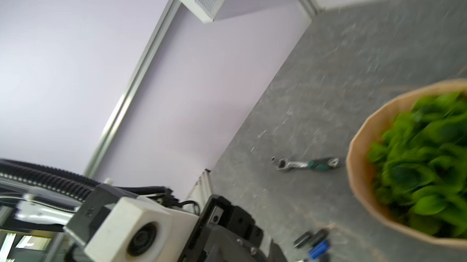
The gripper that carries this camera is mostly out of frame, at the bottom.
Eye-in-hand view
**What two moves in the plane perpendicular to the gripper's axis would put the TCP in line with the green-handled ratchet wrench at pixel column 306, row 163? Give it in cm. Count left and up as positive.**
-13.8, -11.5

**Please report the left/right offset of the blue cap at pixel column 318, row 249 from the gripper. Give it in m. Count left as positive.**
-0.124

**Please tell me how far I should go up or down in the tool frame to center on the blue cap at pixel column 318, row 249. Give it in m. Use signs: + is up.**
-0.187

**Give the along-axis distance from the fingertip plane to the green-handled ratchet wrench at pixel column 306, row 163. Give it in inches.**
11.2

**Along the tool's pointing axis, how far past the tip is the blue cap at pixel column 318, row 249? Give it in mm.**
139

